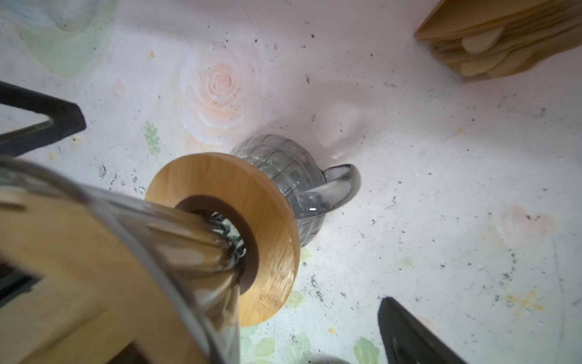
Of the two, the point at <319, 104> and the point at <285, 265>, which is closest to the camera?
point at <285, 265>

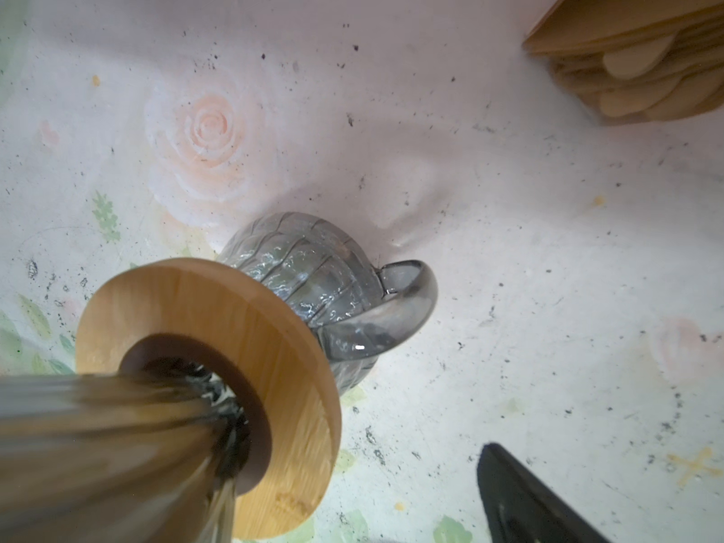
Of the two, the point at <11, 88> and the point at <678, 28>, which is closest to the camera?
point at <678, 28>

